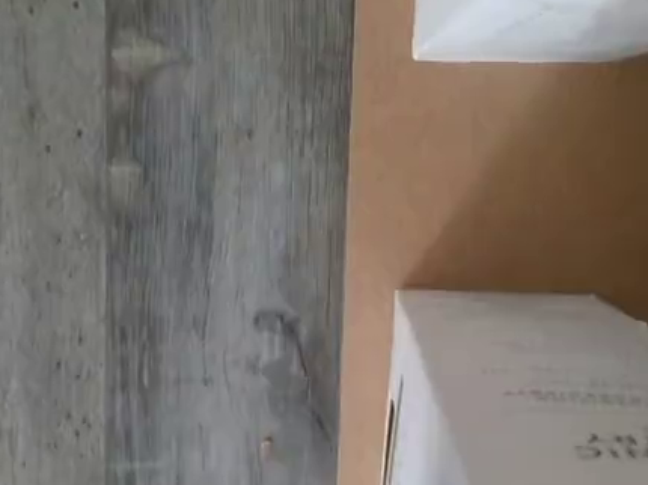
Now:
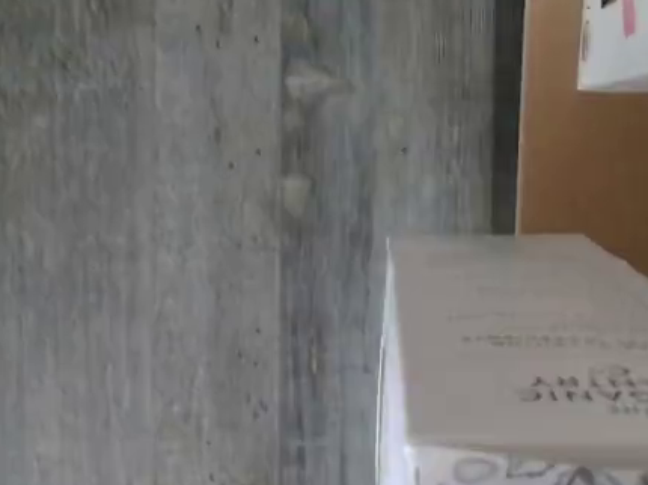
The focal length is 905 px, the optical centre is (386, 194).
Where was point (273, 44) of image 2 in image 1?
[96, 10]
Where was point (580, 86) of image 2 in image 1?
[417, 54]
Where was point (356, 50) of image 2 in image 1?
[193, 18]
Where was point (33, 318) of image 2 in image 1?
out of view
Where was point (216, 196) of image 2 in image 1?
[30, 183]
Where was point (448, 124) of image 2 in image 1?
[299, 103]
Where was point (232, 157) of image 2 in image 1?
[49, 138]
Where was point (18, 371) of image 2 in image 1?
out of view
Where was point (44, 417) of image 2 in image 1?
out of view
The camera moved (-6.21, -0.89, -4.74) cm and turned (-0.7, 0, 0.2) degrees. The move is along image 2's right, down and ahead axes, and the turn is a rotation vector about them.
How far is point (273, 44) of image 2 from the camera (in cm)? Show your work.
Match in image 1: (96, 10)
Lens distortion: small
Corrected for the turn = (96, 10) rotated by (0.7, 0, -0.2) degrees = (95, -1)
Disparity in x = 95 - 273 = -178 px
Pixels from centre = 95 - 386 = -291 px
Depth = (focal length * move right - pixels from centre * move ahead) / disparity = (905 * (-6.21) - (-291) * (-4.74)) / (-178) = (-5620.05 - 1379.34) / (-178) = -6999.39 / (-178) = 39.3 cm
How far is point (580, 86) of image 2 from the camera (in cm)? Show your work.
Match in image 1: (417, 54)
Lens distortion: small
Corrected for the turn = (417, 54) rotated by (0.7, 0, -0.2) degrees = (417, 43)
Disparity in x = 417 - 580 = -163 px
Pixels from centre = 417 - 386 = 31 px
Depth = (focal length * move right - pixels from centre * move ahead) / disparity = (905 * (-6.21) - 31 * (-4.74)) / (-163) = (-5620.05 - (-146.94)) / (-163) = -5473.11 / (-163) = 33.6 cm
